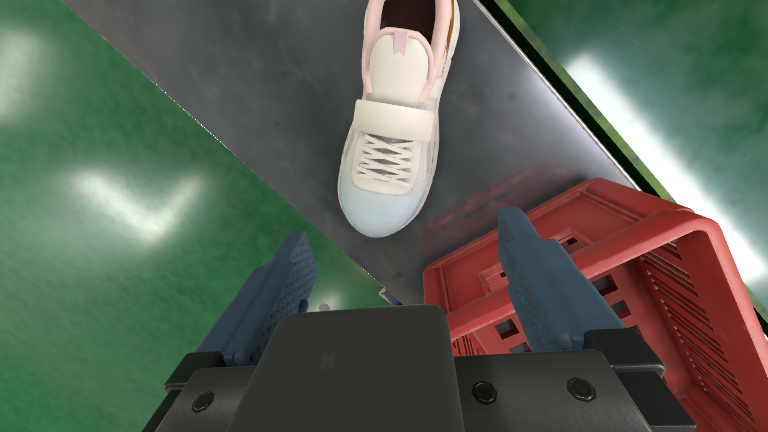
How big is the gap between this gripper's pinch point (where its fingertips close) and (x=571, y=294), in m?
0.082

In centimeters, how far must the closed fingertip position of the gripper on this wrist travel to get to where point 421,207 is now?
21.2

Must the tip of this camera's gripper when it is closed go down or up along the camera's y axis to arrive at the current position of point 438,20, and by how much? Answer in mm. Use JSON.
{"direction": "up", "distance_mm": 168}

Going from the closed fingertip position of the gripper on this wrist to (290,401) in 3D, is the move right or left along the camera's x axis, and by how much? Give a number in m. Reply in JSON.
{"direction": "left", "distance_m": 0.022}

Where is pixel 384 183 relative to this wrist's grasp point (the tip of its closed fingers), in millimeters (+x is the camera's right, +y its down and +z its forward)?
(-8, -47, 153)

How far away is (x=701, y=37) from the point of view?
0.315 meters

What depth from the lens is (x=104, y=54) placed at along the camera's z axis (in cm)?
110.7

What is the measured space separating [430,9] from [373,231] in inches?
8.96

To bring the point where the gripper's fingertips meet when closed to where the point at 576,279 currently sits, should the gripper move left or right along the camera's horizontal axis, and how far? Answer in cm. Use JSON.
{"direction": "right", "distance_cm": 5.1}

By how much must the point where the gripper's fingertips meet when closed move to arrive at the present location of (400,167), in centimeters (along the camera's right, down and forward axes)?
(0.7, -6.0, 13.7)

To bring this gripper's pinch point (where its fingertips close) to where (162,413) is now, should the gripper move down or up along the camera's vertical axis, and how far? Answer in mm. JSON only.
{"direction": "down", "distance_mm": 37}

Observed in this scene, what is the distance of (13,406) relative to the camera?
179.3 centimetres

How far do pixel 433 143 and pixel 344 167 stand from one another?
9.7 cm

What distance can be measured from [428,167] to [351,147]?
8.2 centimetres

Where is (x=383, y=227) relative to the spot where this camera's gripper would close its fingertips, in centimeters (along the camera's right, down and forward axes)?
(-0.9, -0.1, 18.6)

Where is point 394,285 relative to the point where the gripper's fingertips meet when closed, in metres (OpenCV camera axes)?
(0.006, 0.082, 0.268)

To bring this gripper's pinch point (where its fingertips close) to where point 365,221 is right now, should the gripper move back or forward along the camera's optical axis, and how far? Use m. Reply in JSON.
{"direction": "forward", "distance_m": 0.183}

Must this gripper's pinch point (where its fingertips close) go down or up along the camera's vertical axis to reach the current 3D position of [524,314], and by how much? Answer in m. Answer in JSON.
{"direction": "down", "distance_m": 0.023}

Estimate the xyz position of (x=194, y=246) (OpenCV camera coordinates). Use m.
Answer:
(-0.819, 0.132, 1.328)

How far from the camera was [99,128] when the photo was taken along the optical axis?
1.199m
